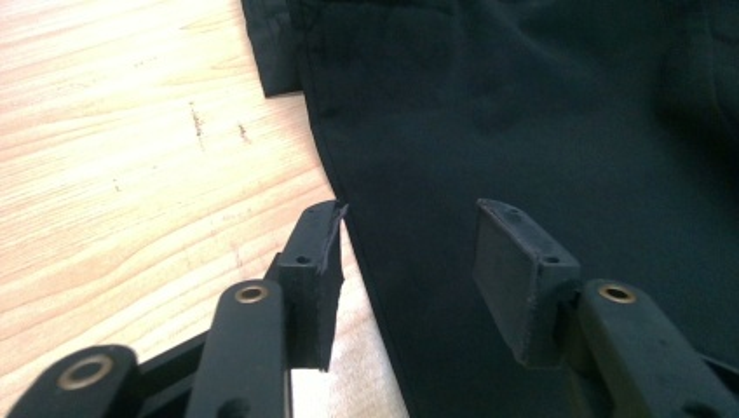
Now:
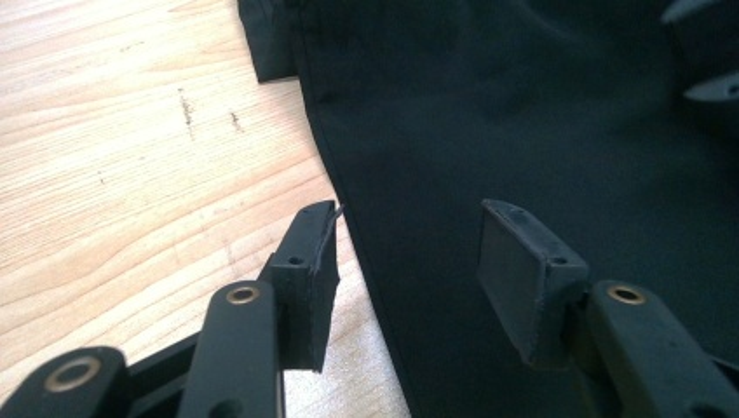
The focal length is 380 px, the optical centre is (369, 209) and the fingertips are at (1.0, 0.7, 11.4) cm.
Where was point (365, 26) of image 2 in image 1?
[366, 45]
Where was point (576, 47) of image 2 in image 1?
[563, 66]
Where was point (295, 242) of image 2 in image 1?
[302, 242]
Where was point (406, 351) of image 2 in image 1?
[403, 348]
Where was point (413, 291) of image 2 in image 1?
[409, 293]
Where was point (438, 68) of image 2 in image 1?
[434, 85]
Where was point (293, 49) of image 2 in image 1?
[298, 66]
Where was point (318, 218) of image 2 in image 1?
[323, 218]
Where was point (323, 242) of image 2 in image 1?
[329, 242]
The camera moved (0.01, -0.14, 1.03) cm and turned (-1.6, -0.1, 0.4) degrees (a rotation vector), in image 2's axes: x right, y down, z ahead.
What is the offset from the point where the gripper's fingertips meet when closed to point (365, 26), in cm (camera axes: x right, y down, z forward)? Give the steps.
Same point in image 1: (366, 45)
Lens distortion: small
With the camera's turn undone = (366, 45) rotated by (1.6, 0.1, -0.4) degrees = (365, 32)
Disparity in y = 32 - 26 = 6 px, too small to triangulate
Depth by eye ~ 19.6 cm
Right of the camera = (x - centre x) * depth / focal length = (365 - 369) * 19.6 / 380 = -0.2 cm
Down from the camera = (y - centre y) * depth / focal length = (26 - 209) * 19.6 / 380 = -9.4 cm
From the fingertips = (right, down, depth) - fingertips = (-0.2, -9.4, 19.6) - (1.0, 0.7, 11.4) = (-1.2, -10.1, 8.2) cm
If I closed now, would that point be between the fingertips? no
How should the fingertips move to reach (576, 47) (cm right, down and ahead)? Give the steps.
Same point in image 1: (563, 66)
Lens distortion: small
With the camera's turn undone = (563, 66) rotated by (1.6, 0.1, -0.4) degrees = (565, 52)
Disparity in x = 565 - 576 = -11 px
Pixels from centre = 565 - 369 = 196 px
Depth = (focal length * move right - pixels from centre * move ahead) / disparity = (380 * 0.01 - 196 * 1.03) / (-11) = (3.8 - 201.88) / (-11) = -198.08 / (-11) = 18.0 cm
Right of the camera ~ 9.9 cm
Down from the camera ~ -7.8 cm
From the fingertips = (right, down, depth) - fingertips = (9.9, -7.8, 18.0) - (1.0, 0.7, 11.4) = (8.9, -8.5, 6.6) cm
If I closed now, would that point be between the fingertips? no
